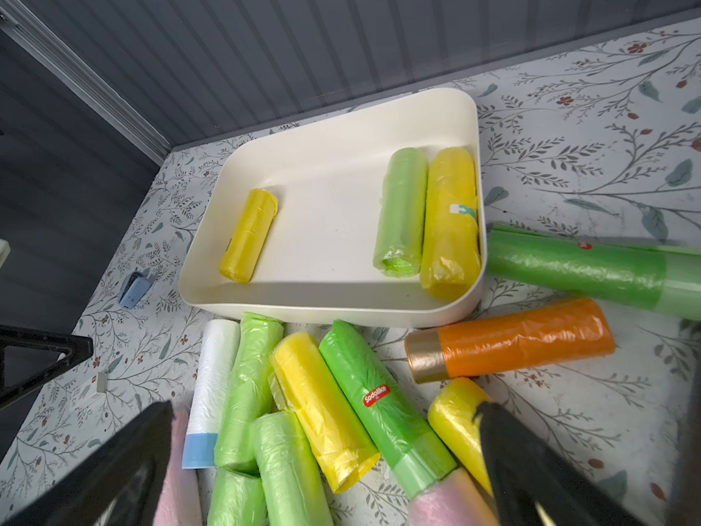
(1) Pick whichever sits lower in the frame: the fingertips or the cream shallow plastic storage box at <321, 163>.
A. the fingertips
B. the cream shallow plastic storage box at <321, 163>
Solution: A
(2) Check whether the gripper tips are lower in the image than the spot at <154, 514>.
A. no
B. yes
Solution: A
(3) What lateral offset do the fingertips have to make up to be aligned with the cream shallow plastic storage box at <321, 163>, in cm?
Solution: Left 1.4 cm.
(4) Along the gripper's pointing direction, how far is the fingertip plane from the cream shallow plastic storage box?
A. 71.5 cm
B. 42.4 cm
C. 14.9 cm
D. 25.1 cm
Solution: B
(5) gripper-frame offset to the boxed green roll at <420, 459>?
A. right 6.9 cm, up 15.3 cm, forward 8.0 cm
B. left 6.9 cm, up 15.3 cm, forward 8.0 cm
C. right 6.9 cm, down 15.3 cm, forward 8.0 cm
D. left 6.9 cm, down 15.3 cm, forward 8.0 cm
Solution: C
